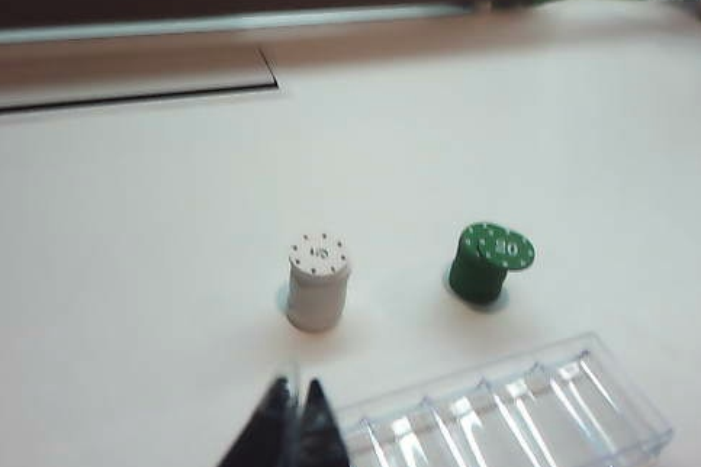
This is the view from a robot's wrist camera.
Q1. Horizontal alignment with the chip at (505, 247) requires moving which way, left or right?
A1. right

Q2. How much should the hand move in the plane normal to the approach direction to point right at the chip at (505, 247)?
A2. 0.106 meters right / 0.200 meters down

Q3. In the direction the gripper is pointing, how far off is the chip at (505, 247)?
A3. about 0.294 meters

